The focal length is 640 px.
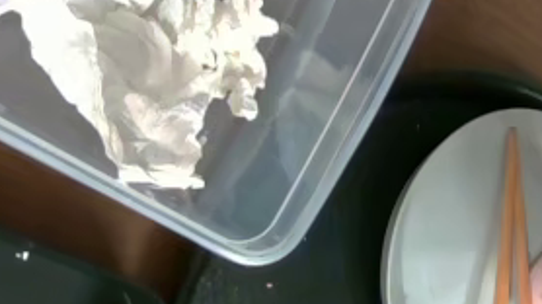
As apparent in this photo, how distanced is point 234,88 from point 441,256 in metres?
0.167

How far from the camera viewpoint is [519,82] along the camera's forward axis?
0.375 metres

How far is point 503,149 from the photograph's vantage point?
38.4 cm

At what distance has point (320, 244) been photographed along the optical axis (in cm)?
34.0

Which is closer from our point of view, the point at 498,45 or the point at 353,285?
the point at 353,285

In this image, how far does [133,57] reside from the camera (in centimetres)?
26.5

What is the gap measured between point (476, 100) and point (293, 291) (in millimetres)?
157

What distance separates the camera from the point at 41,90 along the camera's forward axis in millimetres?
281

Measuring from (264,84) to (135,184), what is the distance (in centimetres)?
10.2

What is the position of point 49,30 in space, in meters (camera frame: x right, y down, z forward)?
(-0.088, -0.049, 0.253)

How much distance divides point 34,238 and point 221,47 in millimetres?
119

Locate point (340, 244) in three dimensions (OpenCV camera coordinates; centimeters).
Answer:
(3.8, 5.0, 34.5)

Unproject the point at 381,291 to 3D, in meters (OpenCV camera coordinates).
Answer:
(0.059, 0.074, 0.338)

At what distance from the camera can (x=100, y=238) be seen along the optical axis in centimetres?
29.7

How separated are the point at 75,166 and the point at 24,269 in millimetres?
107

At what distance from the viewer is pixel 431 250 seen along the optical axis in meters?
0.365

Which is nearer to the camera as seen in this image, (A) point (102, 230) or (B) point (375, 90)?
(B) point (375, 90)

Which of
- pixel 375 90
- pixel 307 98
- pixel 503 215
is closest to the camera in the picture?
pixel 375 90

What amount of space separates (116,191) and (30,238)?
3.99 inches

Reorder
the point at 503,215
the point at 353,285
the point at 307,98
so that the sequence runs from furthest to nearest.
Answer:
the point at 503,215 → the point at 353,285 → the point at 307,98

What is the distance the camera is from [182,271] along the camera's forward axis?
31.3 cm

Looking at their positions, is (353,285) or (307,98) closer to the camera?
(307,98)

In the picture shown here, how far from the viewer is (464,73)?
0.361 meters
